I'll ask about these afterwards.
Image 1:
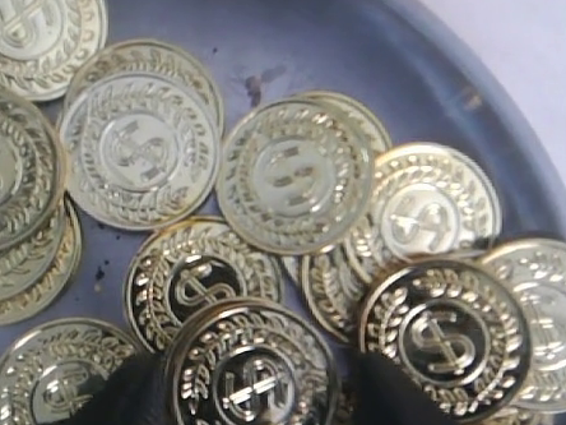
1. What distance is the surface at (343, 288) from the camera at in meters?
Approximately 0.133 m.
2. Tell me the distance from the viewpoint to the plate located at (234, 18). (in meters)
The camera is 0.139 m from the plate located at (234, 18).
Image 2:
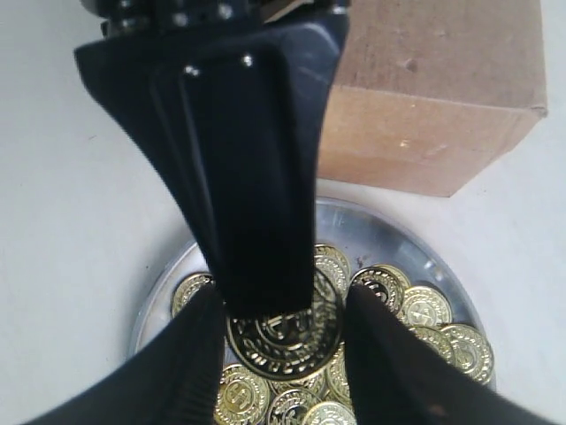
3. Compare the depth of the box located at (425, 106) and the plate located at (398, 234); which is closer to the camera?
The box, it seems.
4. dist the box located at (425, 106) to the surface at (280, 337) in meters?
That's roughly 0.142 m.
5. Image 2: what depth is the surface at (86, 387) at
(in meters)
Close to 0.250 m.
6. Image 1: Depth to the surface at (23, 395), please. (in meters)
Estimated at 0.125 m.
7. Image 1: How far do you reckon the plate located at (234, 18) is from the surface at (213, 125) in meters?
They're about 0.025 m apart.
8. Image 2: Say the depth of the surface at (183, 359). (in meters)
0.079 m.
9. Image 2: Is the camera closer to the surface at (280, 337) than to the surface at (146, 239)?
Yes
